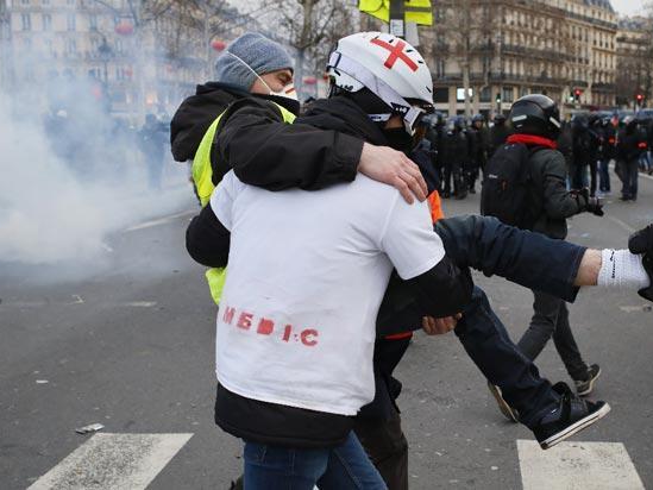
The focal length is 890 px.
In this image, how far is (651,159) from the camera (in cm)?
2532

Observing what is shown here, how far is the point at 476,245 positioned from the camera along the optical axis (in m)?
2.43

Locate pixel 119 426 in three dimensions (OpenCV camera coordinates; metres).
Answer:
(-1.14, 1.00, 4.90)

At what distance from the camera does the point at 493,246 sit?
2.43 meters

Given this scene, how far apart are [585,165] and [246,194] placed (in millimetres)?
17930

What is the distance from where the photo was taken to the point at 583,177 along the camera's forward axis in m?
19.1

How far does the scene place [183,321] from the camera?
749 cm

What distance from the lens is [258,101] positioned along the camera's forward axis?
2.84 m

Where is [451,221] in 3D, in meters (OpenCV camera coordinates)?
(0.35, -0.06, 2.47)

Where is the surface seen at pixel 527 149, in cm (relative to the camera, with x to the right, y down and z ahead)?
(114, -54, 501)

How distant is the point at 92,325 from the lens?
739 cm

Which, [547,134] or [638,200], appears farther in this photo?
[638,200]

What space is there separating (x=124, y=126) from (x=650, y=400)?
21.0 m

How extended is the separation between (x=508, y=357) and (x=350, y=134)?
3.47ft

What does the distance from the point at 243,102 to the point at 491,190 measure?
8.53ft

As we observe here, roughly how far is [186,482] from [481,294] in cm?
202

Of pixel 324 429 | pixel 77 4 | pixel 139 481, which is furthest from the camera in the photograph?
pixel 77 4

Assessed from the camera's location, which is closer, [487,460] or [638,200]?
[487,460]

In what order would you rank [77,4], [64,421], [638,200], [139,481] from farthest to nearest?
[77,4] > [638,200] > [64,421] > [139,481]

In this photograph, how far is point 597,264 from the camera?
2432mm

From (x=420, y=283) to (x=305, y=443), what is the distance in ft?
1.48

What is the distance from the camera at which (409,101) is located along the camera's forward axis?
2224 mm

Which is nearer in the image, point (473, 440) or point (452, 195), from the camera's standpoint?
point (473, 440)
